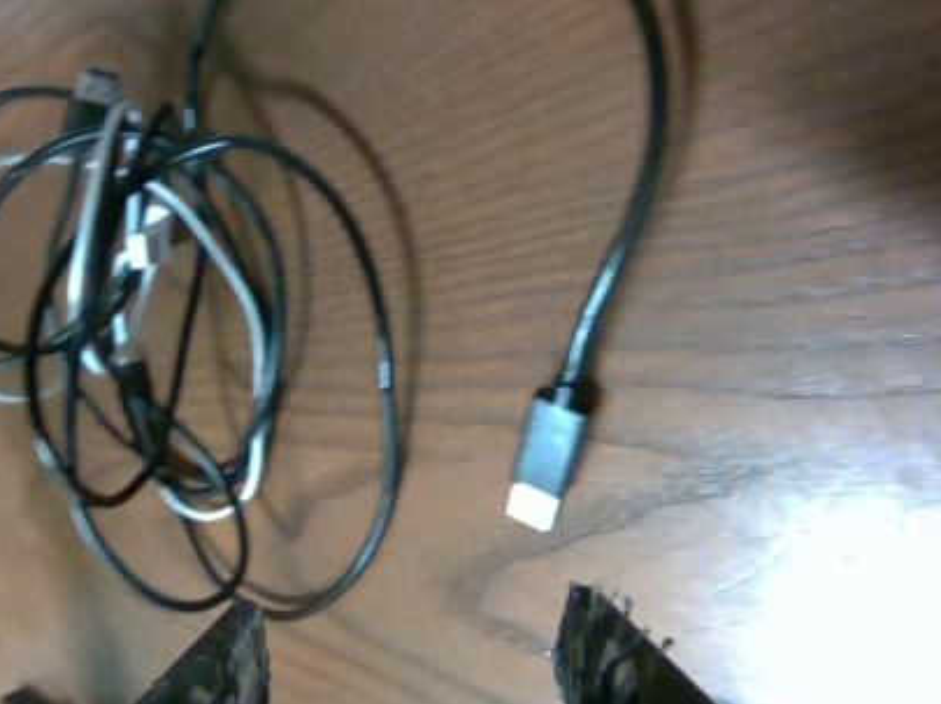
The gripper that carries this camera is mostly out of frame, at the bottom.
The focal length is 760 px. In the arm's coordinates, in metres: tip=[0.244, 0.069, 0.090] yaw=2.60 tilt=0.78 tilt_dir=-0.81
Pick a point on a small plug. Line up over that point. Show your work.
Small plug: at (554, 435)
Where the gripper would land: (719, 473)
Error right in the picture: about -0.040 m
Error up in the picture: about 0.001 m
Picture right, in the arm's axes = (cos(yaw), sin(yaw)) = (cos(2.60), sin(2.60)) = (-0.857, 0.516)
Picture up, in the arm's axes = (-sin(yaw), cos(yaw)) = (-0.516, -0.857)
Move = error right * picture right + error up * picture up = -0.040 * (-0.857, 0.516) + 0.001 * (-0.516, -0.857) = (0.034, -0.021) m
Target = tip + move = (0.244, 0.069) + (0.034, -0.021) = (0.278, 0.048) m
Distance to move = sqrt(0.034^2 + (-0.021)^2) = 0.040 m
Lined up already (within 0.02 m)? 0.040 >= 0.02, so no
